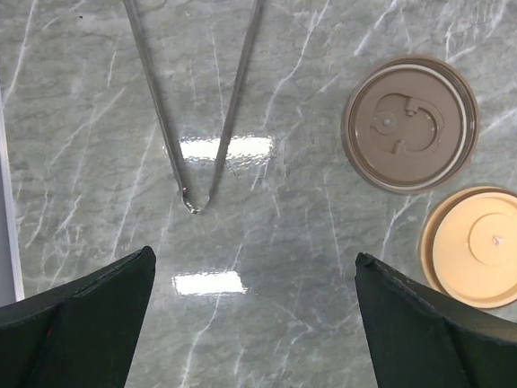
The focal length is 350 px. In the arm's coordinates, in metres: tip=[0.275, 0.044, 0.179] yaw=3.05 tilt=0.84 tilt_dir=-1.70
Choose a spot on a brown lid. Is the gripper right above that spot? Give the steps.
Brown lid: pixel (411, 116)
Going straight down, the gripper lands at: (255, 228)
Gap right in the image ≈ 0.138 m
Gap up in the image ≈ 0.102 m
Image right, in the arm's axes = (cos(yaw), sin(yaw)) = (cos(3.05), sin(3.05)) = (-0.996, 0.091)
Image up, in the arm's axes = (-sin(yaw), cos(yaw)) = (-0.091, -0.996)
Move = gap right · image right + gap up · image up = 0.138 · (-0.996, 0.091) + 0.102 · (-0.091, -0.996) = (-0.147, -0.089) m
Goal = tip + move = (0.275, 0.044) + (-0.147, -0.089) = (0.128, -0.045) m
Distance to move = √((-0.147)² + (-0.089)²) = 0.172 m
Lined up (within 0.02 m)? 0.172 ≥ 0.02, so no
